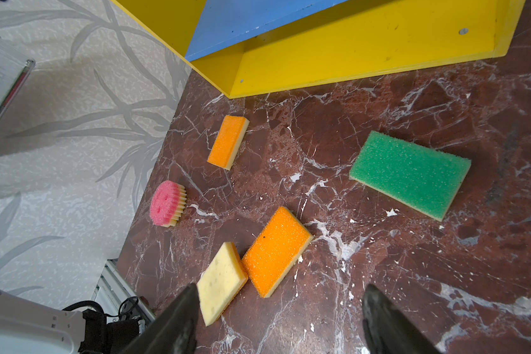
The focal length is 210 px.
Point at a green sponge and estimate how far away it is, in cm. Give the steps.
Location: (419, 175)
Edge pixels: (395, 198), (421, 146)
Size in the image = sqrt((421 - 395)^2 + (198 - 146)^2) = 58 px
Actual size: about 6.8 cm
Distance from the camera = focal length * actual size / size in the image = 210 * 6.8 / 58 = 24.6 cm
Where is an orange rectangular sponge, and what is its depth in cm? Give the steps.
Location: (274, 253)
Edge pixels: (252, 282), (298, 220)
Size in the image = sqrt((298 - 252)^2 + (282 - 220)^2) = 77 px
Actual size: about 11.7 cm
Distance from the camera = focal length * actual size / size in the image = 210 * 11.7 / 77 = 31.9 cm
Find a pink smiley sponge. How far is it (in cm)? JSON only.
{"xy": [168, 200], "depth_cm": 51.4}
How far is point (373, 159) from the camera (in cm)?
28.8
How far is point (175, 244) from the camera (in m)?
0.507
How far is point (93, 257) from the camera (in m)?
0.653
